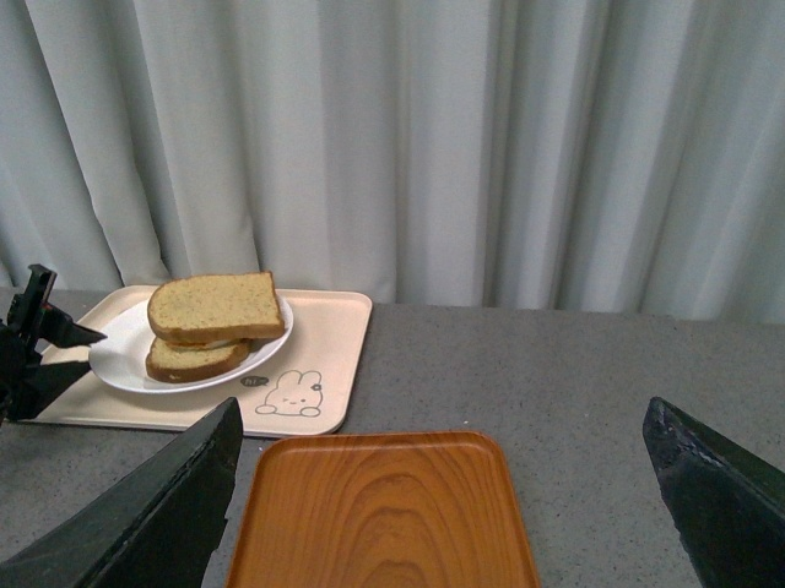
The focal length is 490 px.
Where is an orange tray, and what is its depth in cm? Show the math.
Position in the image: (399, 508)
Endpoints: (245, 509), (518, 509)
Apparent size = 518 - 245 = 273 px
Physical size: about 22.1 cm
Depth = focal length * physical size / apparent size = 490 * 22.1 / 273 = 39.7 cm
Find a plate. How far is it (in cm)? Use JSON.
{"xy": [118, 355], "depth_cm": 58.2}
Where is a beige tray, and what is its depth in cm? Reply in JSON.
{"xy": [317, 360], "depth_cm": 57.2}
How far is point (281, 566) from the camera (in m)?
0.360
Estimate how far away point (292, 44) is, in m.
0.519
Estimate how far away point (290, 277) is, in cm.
69.1
